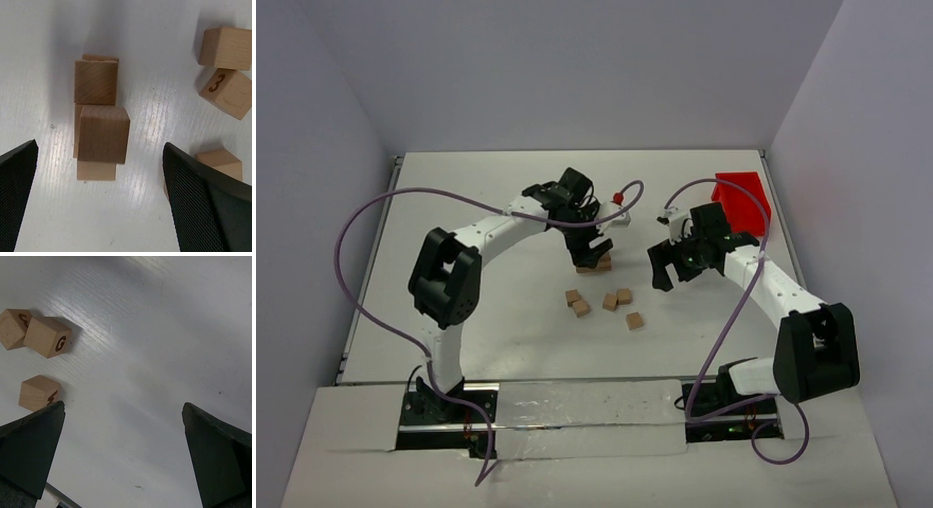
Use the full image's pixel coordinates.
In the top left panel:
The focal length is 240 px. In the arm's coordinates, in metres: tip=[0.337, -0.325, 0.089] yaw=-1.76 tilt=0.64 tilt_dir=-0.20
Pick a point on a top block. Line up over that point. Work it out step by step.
Top block: pixel (103, 134)
Spot straight below the gripper: (98, 145)
Gap right in the image ≈ 0.003 m
Gap up in the image ≈ 0.008 m
Image right, in the arm's axes = (cos(yaw), sin(yaw)) = (cos(-1.76), sin(-1.76)) = (-0.188, -0.982)
Image up, in the arm's axes = (-sin(yaw), cos(yaw)) = (0.982, -0.188)
Move = gap right × image right + gap up × image up = 0.003 × (-0.188, -0.982) + 0.008 × (0.982, -0.188) = (0.007, -0.004) m
Goal = tip + move = (0.337, -0.325) + (0.007, -0.004) = (0.344, -0.329) m
Distance to move = √(0.007² + (-0.004)²) = 0.008 m
Already lined up (within 0.02 m)? 0.008 < 0.02, so yes
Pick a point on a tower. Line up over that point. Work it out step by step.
Tower: pixel (100, 121)
Spot straight below the gripper: (98, 145)
Gap right in the image ≈ 0.000 m
Gap up in the image ≈ 0.015 m
Image right, in the arm's axes = (cos(yaw), sin(yaw)) = (cos(-1.76), sin(-1.76)) = (-0.188, -0.982)
Image up, in the arm's axes = (-sin(yaw), cos(yaw)) = (0.982, -0.188)
Move = gap right × image right + gap up × image up = 0.000 × (-0.188, -0.982) + 0.015 × (0.982, -0.188) = (0.015, -0.003) m
Goal = tip + move = (0.337, -0.325) + (0.015, -0.003) = (0.352, -0.328) m
Distance to move = √(0.015² + (-0.003)²) = 0.015 m
Already lined up (within 0.02 m)? 0.015 < 0.02, so yes
